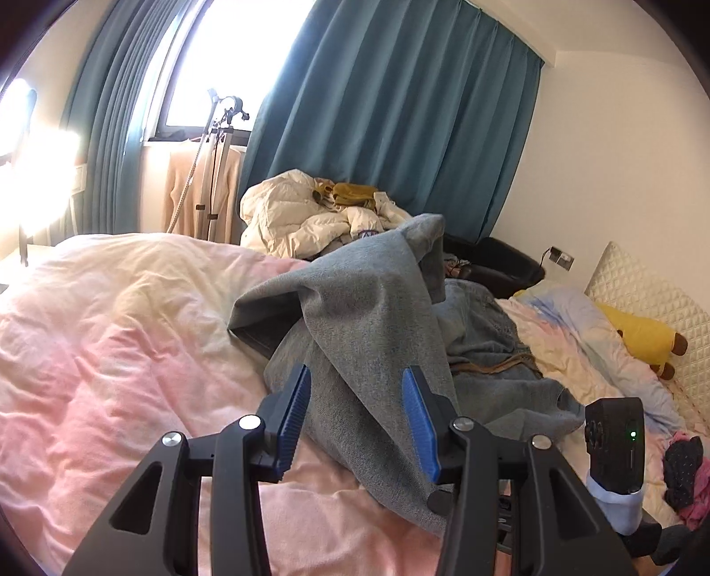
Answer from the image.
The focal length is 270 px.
[request] Range to pixel (163, 384)? Use m.
[reply] 0.225
[request] Hey, which is nearer the camera, pixel (297, 103) or pixel (550, 332)?
[reply] pixel (550, 332)
[request] Along the viewing direction, how far away is pixel (516, 408)? Use m.
[reply] 0.350
[request] depth of pixel (503, 449)
Use m.
[reply] 0.068
[request] Is the camera more than 0.2m away from pixel (244, 281)?
[reply] Yes
